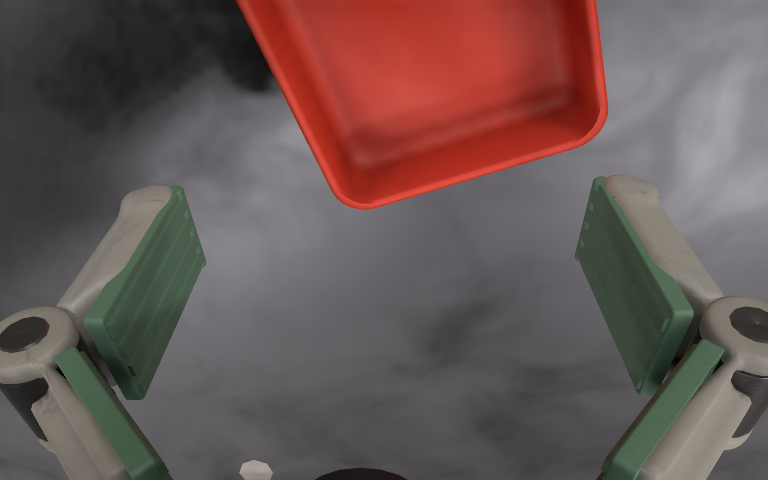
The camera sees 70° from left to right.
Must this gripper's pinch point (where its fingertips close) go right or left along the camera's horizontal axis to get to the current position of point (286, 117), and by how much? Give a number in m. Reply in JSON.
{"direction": "left", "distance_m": 0.032}

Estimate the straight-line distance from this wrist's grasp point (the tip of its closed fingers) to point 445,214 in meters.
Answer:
0.065

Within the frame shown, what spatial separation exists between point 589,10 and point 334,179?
79 millimetres

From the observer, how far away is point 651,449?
74 millimetres

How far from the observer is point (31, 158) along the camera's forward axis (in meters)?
0.184

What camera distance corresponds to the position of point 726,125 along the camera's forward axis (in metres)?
0.176

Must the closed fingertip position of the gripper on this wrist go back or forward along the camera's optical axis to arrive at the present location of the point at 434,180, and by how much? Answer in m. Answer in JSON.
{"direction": "forward", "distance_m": 0.024}

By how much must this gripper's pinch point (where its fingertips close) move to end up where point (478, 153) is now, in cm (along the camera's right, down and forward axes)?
(2.7, -2.1, 2.6)

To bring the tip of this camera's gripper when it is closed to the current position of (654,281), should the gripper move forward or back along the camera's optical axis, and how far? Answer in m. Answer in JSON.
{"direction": "back", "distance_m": 0.037}

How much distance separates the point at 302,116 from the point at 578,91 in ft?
0.266

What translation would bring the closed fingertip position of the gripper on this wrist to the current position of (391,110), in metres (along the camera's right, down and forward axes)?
(0.001, -0.035, 0.033)

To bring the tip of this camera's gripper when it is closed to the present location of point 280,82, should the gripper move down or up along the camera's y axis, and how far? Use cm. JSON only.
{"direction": "up", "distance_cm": 3.5}

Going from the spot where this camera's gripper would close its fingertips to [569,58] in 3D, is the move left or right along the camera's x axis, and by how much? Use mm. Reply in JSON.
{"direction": "right", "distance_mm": 53}

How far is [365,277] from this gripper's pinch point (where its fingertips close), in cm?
8.4

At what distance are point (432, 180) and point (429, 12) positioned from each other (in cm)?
4.7

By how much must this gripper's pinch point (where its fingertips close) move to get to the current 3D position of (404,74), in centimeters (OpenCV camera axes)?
(0.5, -4.4, 2.6)

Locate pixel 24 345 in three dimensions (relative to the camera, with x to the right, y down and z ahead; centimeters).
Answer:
(-5.9, 1.7, 9.0)

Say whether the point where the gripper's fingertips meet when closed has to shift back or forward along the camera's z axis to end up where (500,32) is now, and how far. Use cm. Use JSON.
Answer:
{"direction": "forward", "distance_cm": 1.8}

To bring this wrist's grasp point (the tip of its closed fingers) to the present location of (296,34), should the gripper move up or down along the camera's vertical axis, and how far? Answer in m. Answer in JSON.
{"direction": "up", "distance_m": 0.053}

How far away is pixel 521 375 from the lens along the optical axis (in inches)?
10.05
